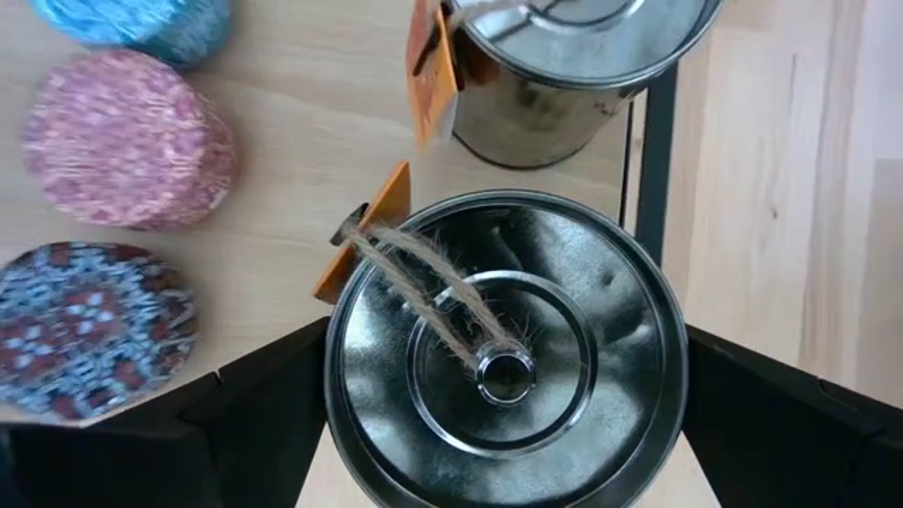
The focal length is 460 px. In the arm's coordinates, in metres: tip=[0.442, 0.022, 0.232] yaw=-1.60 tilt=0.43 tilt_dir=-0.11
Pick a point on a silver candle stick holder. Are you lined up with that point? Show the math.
Silver candle stick holder: pixel (510, 352)
Where the gripper would land: (497, 338)
Offset right in the image ≈ 0.000 m
Offset up in the image ≈ -0.001 m
Image right, in the arm's axes = (cos(yaw), sin(yaw)) = (cos(-1.60), sin(-1.60)) = (-0.029, -1.000)
Image up, in the arm's axes = (-sin(yaw), cos(yaw)) = (1.000, -0.029)
Move = offset right · image right + offset up · image up = 0.000 · (-0.029, -1.000) + (-0.001) · (1.000, -0.029) = (-0.001, 0.000) m
Target = tip + move = (0.442, 0.022) + (-0.001, 0.000) = (0.441, 0.022) m
Length of the move = √((-0.001)² + 0.000²) = 0.001 m
Lined up (within 0.02 m)? 0.001 < 0.02, so yes
